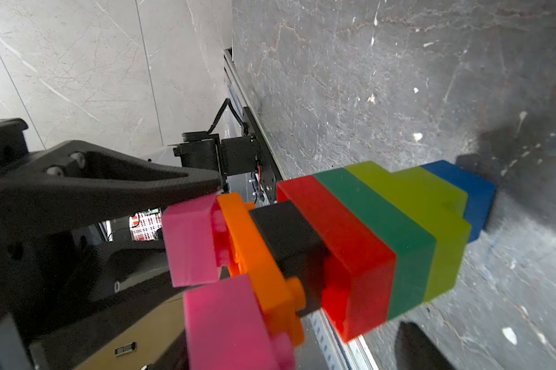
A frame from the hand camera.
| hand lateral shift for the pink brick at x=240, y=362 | Left: 2 cm. |
